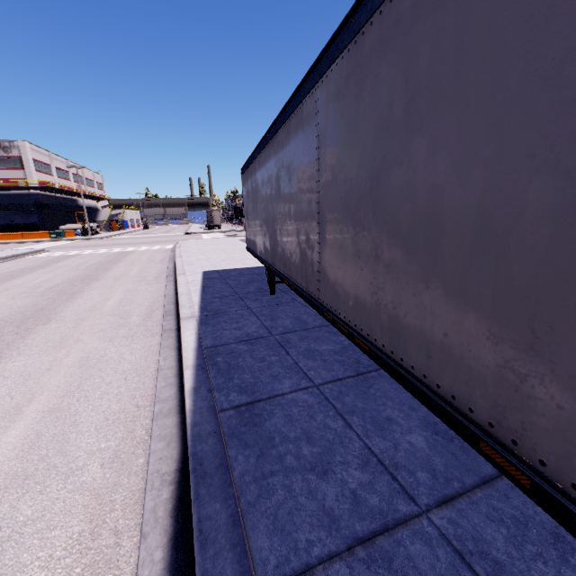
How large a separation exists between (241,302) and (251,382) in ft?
12.2

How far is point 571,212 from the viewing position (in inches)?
41.6

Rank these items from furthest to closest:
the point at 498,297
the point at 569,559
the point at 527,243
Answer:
the point at 569,559 > the point at 498,297 > the point at 527,243

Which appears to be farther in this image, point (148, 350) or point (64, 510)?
point (148, 350)

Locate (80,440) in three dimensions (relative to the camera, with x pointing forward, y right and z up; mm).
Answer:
(3291, -2371, -1743)

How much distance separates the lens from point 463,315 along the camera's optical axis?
61.6 inches

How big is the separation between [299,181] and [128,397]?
153 inches

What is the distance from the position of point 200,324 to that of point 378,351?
4.40 meters

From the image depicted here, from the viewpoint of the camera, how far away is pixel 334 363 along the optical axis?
13.9ft

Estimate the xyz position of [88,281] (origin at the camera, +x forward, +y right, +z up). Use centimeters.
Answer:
(1210, -838, 28)

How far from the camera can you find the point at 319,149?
10.7ft

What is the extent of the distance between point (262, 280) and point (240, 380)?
241 inches

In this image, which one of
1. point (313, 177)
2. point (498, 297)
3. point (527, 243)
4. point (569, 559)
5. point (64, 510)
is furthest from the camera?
point (313, 177)

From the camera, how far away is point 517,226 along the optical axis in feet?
4.08

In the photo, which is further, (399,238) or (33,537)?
(33,537)

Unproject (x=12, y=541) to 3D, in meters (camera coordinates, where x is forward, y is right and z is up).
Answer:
(2.27, -2.17, -2.00)

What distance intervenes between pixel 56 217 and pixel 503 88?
67883 mm

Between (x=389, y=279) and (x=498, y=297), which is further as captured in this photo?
(x=389, y=279)

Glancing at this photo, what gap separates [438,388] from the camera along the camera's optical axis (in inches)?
71.1

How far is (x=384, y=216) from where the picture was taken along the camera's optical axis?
2176 millimetres

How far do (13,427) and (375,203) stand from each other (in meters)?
4.90

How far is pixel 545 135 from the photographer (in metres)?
1.11

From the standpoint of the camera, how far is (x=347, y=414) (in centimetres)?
316
